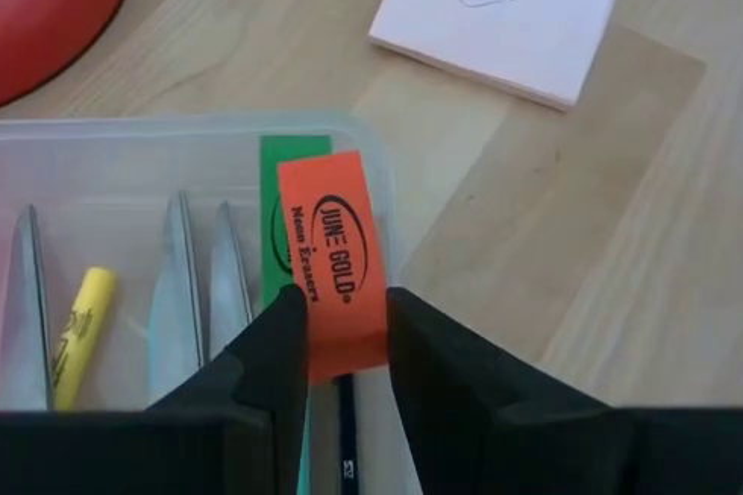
Answer: to be horizontally centred in the photo, the yellow marker at pixel column 79, row 336 moves right.
Sliding the orange eraser at pixel column 335, row 249 over to the yellow marker at pixel column 79, row 336 would move it in the image in this vertical direction: down.
Horizontal move in the image needed to bring the orange eraser at pixel column 335, row 249 to the yellow marker at pixel column 79, row 336: left.
